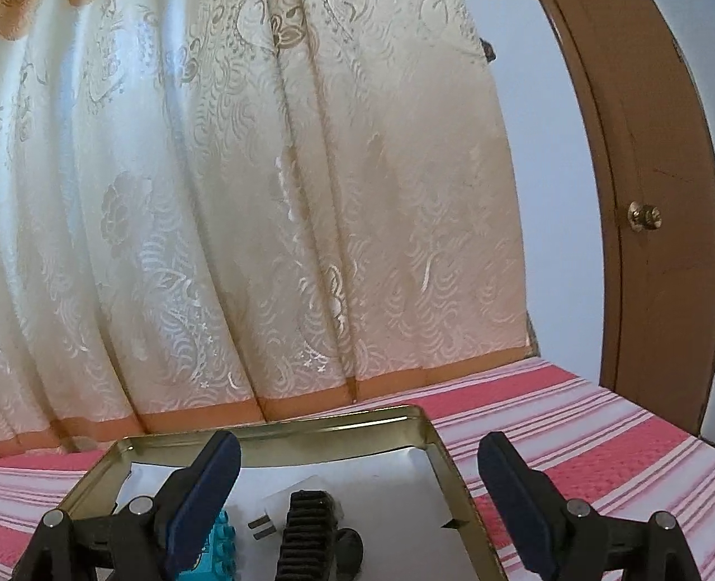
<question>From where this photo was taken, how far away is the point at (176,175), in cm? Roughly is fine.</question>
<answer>30 cm</answer>
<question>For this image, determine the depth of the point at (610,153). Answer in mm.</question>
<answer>504 mm</answer>
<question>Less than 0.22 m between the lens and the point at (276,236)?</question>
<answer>no</answer>
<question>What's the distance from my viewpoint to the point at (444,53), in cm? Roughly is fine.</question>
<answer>32 cm</answer>
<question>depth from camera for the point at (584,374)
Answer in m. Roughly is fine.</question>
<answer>0.55 m</answer>
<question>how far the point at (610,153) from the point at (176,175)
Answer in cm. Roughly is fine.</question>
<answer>72 cm</answer>
